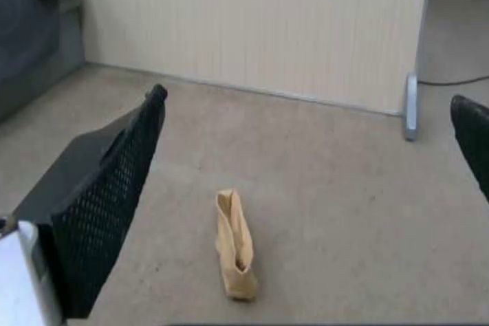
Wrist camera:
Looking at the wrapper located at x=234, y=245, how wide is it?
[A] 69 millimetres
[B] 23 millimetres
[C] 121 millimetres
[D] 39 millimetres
[A] 69 millimetres
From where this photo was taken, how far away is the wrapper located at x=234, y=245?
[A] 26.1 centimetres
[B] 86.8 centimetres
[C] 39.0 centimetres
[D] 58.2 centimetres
[D] 58.2 centimetres
